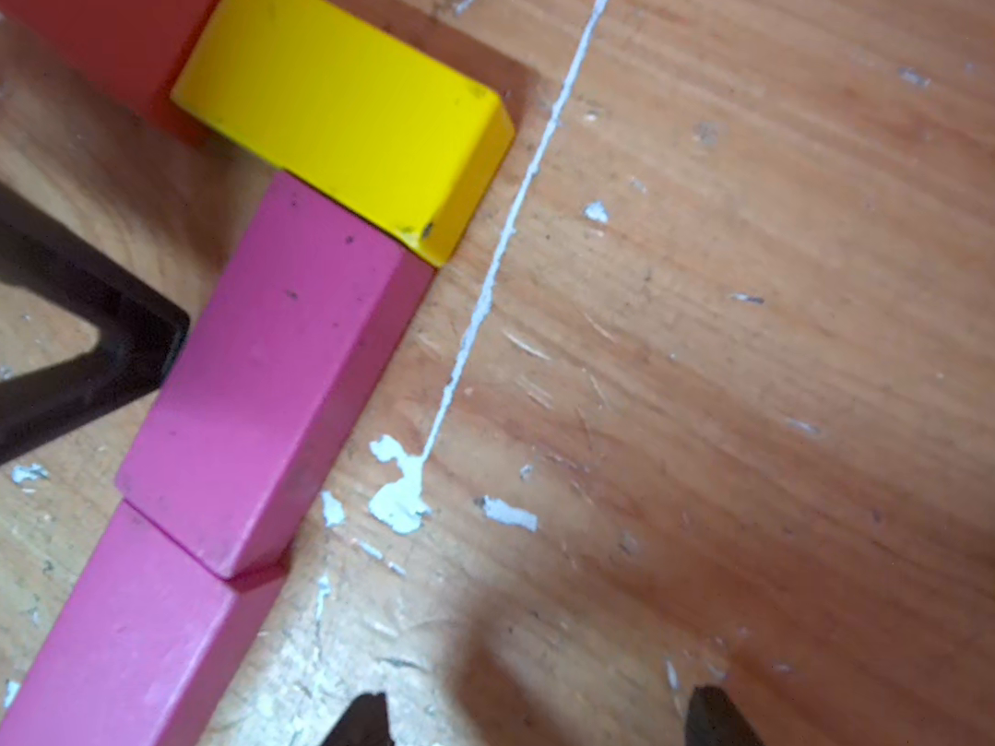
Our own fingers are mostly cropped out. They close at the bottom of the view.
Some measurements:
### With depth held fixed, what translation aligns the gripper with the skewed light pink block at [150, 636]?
left by 6.9 centimetres; up by 0.1 centimetres

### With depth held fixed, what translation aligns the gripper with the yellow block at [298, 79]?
left by 4.6 centimetres; up by 8.2 centimetres

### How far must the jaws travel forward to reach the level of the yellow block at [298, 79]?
6.1 centimetres

